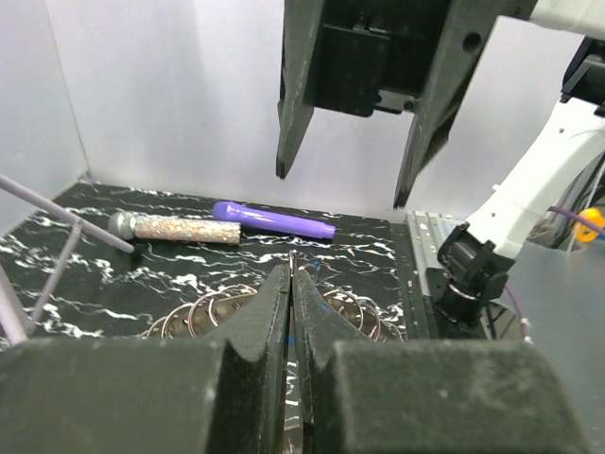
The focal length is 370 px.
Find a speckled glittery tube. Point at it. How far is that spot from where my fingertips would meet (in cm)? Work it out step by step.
Where the fingertips would meet: pixel (290, 275), depth ≈ 14.9 cm
Speckled glittery tube: pixel (149, 227), depth ≈ 65.0 cm
Ahead = object depth - fingertip depth = 65.0 - 14.9 = 50.1 cm
Right of the fingertips ≈ -25.5 cm
Down from the fingertips ≈ -2.3 cm
Distance = √(ahead² + right² + down²) = √(50.1² + (-25.5)² + (-2.3)²) = 56.3 cm
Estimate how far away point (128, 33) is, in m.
0.669
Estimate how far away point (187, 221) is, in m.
0.666
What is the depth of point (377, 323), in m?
0.548
